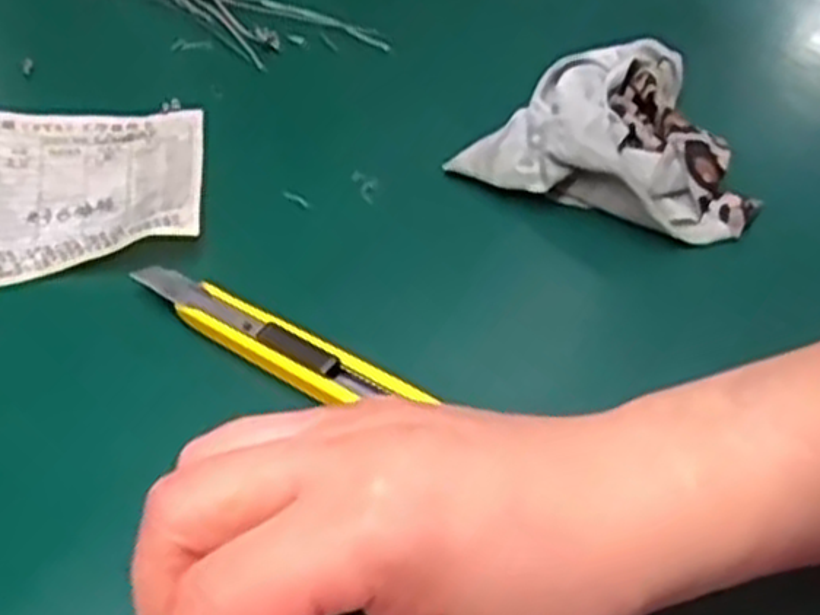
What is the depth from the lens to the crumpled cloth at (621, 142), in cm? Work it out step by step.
Opposite edges: (459, 151), (742, 234)
Real span parallel to the image plane ~ 11.5 cm
Span in the image = sqrt((742 - 459)**2 + (234 - 151)**2) = 295 px
Focal length ~ 1030 px
Depth = focal length * real span / span in the image = 1030 * 11.5 / 295 = 40.2 cm
